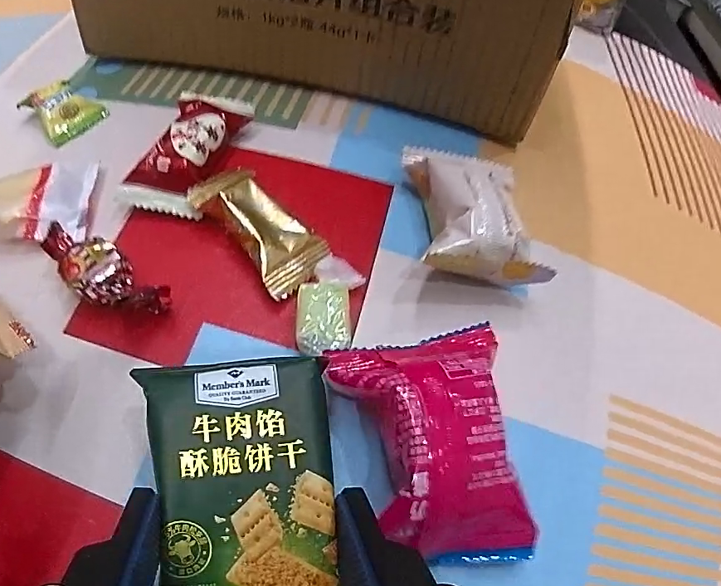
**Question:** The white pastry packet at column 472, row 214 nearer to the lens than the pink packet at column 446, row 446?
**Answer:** nope

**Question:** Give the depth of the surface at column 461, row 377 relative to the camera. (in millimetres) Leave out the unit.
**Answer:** 136

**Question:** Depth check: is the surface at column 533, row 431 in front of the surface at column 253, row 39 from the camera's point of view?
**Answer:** yep

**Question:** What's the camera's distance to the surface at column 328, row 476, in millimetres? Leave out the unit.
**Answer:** 114

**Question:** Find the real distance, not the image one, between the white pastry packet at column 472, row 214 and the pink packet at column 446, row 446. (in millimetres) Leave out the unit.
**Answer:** 82

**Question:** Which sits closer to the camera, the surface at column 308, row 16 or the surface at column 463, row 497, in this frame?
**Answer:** surface at column 463, row 497

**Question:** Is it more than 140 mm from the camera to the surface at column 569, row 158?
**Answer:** yep

